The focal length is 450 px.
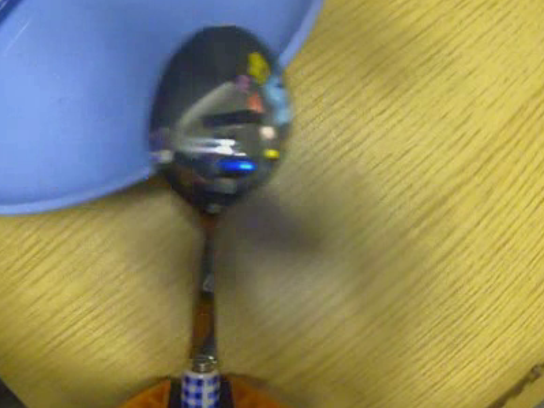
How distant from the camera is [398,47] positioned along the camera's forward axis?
157mm

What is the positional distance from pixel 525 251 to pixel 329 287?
8.3 centimetres

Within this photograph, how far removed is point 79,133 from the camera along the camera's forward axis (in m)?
0.134

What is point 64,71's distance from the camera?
0.140 m

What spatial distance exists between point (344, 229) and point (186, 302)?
0.198 ft

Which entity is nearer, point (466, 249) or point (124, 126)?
point (124, 126)

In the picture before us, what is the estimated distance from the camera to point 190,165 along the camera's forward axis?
0.115 metres

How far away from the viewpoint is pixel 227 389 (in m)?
0.134

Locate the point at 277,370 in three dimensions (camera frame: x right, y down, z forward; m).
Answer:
(0.003, 0.066, 0.146)

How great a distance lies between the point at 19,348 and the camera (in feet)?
0.465

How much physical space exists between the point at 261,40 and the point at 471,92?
0.088 meters

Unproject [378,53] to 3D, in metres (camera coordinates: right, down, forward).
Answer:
(0.041, -0.064, 0.156)

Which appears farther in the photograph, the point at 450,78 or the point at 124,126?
the point at 450,78

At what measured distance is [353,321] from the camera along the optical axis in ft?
0.491

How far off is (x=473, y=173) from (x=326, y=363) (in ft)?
0.313

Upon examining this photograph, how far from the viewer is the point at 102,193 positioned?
118mm

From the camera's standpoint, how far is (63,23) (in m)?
0.140

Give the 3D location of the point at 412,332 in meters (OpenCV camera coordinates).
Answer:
(0.052, 0.052, 0.151)

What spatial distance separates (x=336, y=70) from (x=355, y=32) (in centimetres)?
2.1

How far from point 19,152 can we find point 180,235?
2.51 inches
